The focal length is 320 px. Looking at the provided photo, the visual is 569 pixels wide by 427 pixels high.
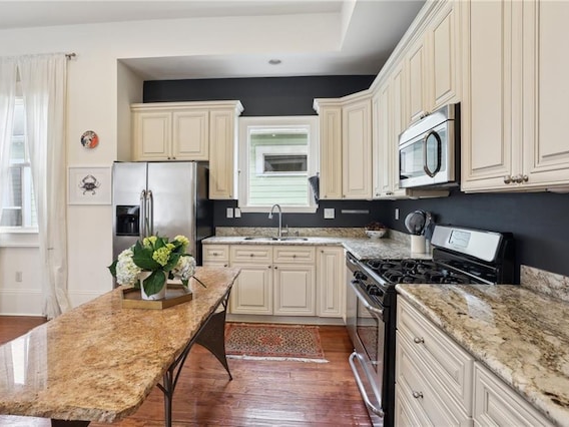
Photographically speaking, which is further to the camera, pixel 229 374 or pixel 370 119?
pixel 370 119

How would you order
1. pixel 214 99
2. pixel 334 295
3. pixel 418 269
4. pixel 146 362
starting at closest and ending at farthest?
pixel 146 362 → pixel 418 269 → pixel 334 295 → pixel 214 99

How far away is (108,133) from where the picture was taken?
11.4ft

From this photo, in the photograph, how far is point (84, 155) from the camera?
11.5 ft

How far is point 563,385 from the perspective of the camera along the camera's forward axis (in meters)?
0.72

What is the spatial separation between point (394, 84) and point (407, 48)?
1.14 feet

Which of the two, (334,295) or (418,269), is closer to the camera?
(418,269)

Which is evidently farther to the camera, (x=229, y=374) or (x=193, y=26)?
(x=193, y=26)

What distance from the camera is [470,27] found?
1.52m

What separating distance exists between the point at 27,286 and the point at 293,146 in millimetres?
3580

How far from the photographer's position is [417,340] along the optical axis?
52.7 inches

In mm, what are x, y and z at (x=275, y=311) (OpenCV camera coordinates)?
(-95, 1039, 3395)

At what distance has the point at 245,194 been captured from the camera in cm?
399

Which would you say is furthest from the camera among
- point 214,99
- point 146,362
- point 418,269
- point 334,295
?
point 214,99

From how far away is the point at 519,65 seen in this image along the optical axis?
1196mm

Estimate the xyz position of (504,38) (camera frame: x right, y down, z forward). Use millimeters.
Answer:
(850, -677, 1274)

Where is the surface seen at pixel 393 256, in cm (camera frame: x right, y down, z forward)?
(84, 33, 251)

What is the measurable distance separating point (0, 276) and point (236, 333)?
295cm

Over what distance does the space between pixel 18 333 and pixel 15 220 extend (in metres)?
1.36

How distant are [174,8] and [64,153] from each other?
1.98 m

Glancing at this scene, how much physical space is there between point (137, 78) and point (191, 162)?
1636 millimetres

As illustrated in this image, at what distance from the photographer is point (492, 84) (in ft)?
4.46

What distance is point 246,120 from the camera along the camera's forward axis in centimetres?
395
